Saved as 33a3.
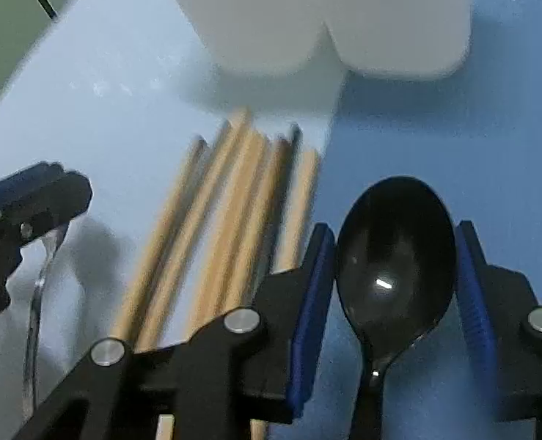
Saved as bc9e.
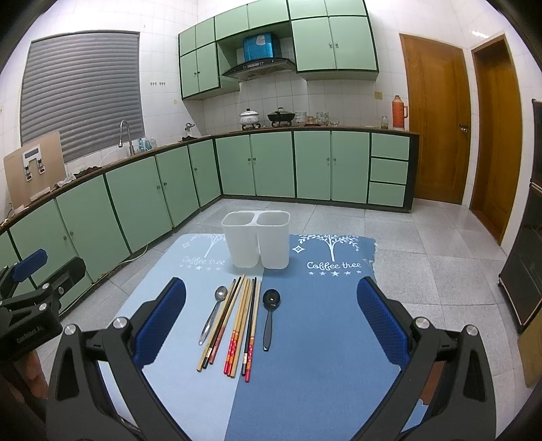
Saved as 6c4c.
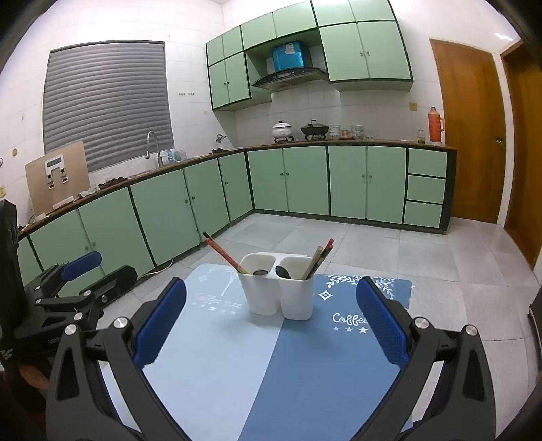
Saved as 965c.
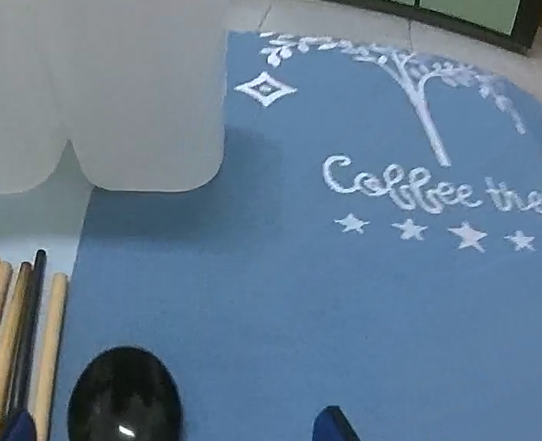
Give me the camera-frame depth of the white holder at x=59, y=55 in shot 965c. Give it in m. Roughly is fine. 0.15 m
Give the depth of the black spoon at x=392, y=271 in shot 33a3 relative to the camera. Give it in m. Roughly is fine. 0.11 m
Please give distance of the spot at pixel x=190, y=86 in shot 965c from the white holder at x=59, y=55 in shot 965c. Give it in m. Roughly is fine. 0.05 m
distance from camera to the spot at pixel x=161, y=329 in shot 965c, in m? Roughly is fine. 0.16 m
